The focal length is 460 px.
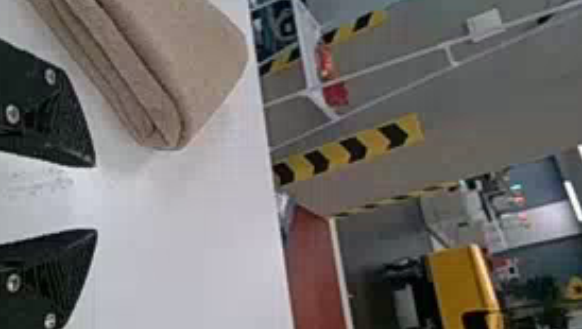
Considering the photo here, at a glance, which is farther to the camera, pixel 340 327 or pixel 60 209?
pixel 340 327

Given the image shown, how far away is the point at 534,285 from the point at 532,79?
1299.5cm

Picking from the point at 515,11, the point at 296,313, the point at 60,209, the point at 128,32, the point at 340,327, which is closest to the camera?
the point at 60,209

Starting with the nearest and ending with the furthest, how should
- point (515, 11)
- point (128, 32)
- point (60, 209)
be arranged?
point (60, 209)
point (128, 32)
point (515, 11)

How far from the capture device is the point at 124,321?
0.29 m

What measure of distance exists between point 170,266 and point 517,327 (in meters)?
14.97

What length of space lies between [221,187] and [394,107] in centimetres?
178.1

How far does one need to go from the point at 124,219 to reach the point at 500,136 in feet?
7.26

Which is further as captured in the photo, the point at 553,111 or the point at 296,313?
the point at 296,313

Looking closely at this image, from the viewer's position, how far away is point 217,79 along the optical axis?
399mm

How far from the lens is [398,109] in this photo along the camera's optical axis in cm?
212.5

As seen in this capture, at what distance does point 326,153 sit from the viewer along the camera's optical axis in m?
2.25

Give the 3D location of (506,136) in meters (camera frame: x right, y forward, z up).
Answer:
(1.001, 2.254, 0.125)

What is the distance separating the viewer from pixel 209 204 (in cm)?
42.7

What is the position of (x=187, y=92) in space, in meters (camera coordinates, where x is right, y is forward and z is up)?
(-0.078, 0.343, 0.053)

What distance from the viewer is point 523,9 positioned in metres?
2.02

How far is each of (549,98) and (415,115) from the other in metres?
0.52

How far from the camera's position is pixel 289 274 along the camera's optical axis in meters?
2.45

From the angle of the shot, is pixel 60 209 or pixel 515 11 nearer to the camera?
pixel 60 209

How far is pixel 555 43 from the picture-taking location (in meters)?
1.89

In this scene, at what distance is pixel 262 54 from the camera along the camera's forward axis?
2.68 metres

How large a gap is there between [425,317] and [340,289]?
1187 millimetres

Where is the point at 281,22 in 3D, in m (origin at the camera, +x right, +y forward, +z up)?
(-0.063, 2.674, 0.803)
